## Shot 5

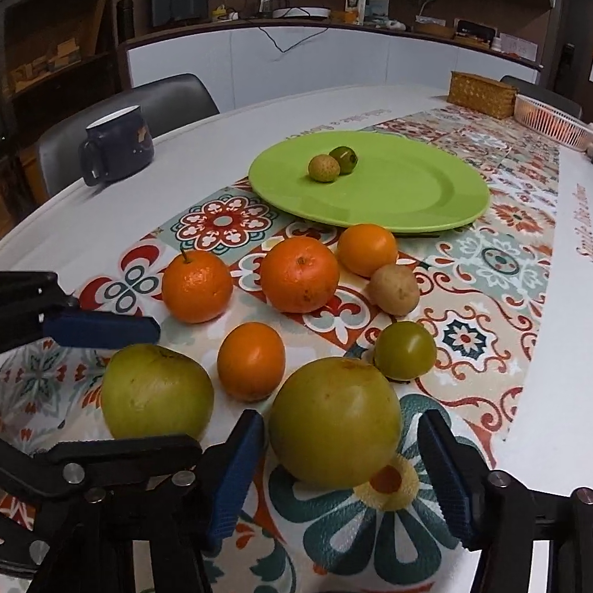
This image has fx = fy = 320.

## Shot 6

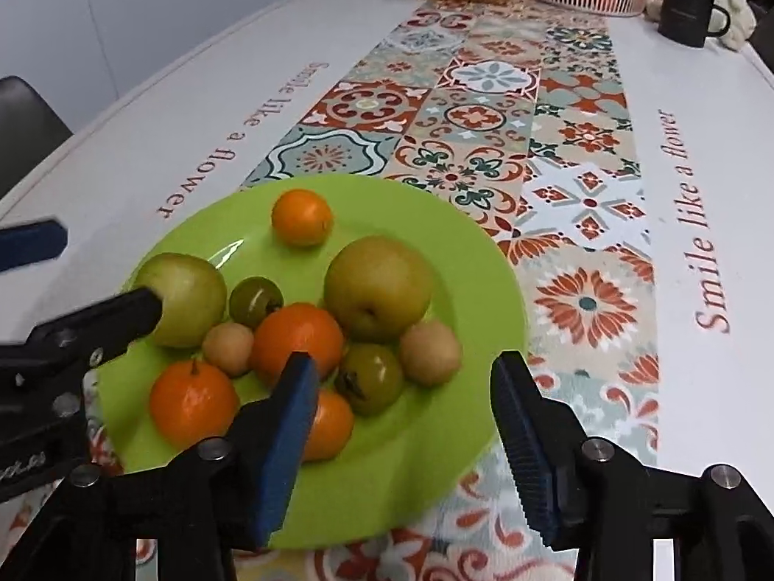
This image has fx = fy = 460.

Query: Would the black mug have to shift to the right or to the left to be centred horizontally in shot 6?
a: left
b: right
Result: a
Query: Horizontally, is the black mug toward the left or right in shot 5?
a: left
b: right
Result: a
